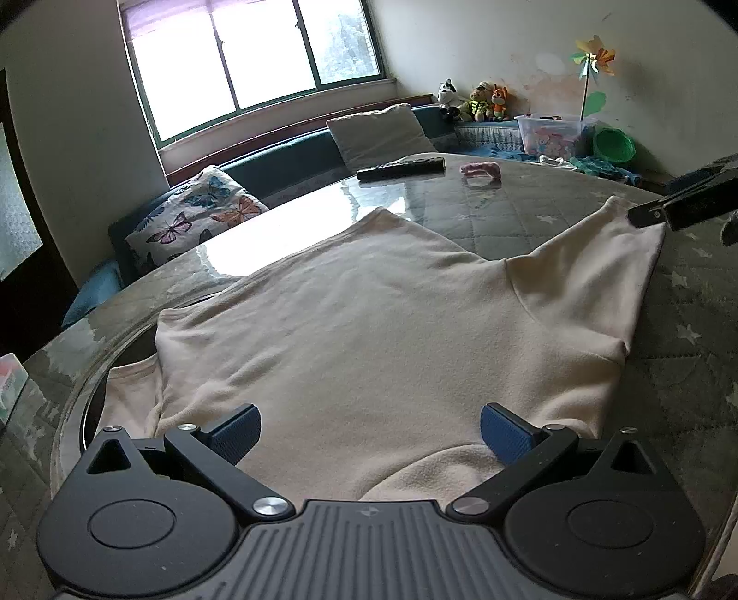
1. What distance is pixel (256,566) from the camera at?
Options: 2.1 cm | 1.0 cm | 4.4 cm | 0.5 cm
4.4 cm
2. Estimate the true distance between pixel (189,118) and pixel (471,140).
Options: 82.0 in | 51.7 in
82.0 in
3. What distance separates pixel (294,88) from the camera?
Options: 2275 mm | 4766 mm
2275 mm
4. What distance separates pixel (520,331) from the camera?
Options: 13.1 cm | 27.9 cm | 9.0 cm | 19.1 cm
19.1 cm
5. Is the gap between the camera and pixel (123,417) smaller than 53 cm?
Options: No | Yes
Yes
